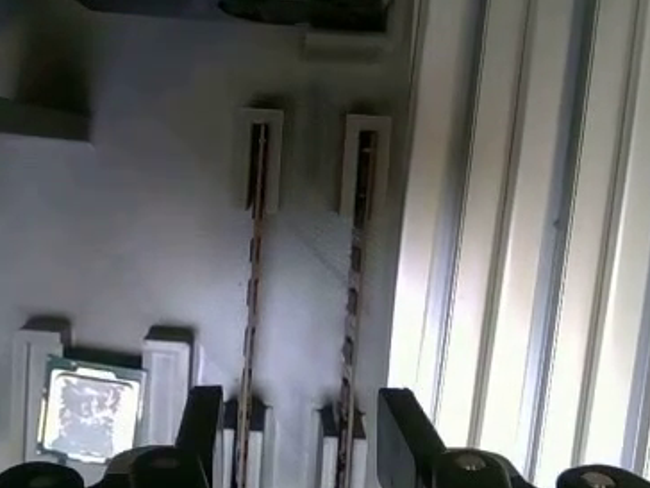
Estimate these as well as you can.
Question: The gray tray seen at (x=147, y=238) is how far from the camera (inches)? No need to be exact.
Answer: Around 10 in.

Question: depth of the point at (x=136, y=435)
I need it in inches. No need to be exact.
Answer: I'd say 10 in.

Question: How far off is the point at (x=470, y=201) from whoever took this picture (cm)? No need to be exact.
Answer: Somewhere near 27 cm.

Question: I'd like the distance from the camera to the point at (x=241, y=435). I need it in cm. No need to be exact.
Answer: Roughly 25 cm from the viewpoint.

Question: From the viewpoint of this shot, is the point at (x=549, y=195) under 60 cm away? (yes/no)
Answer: Yes

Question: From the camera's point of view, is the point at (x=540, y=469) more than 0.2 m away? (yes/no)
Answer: Yes

